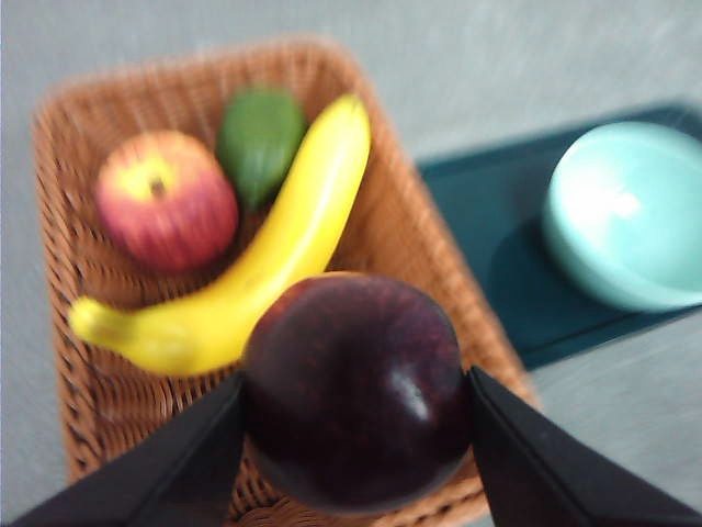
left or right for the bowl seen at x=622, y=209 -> Right, that's it.
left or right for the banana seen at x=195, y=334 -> Left, that's it.
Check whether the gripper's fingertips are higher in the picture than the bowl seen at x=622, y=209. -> No.
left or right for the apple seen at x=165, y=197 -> Left, that's it.
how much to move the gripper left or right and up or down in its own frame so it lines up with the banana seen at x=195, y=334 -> The gripper should go 7.8 centimetres left and 4.2 centimetres down.
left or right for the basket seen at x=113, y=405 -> Left, that's it.
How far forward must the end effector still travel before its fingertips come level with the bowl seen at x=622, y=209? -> Roughly 24.6 centimetres.
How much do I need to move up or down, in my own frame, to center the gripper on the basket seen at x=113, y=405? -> 6.9 centimetres down relative to the gripper axis.
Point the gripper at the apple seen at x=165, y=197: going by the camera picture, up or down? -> Up, in its own frame.
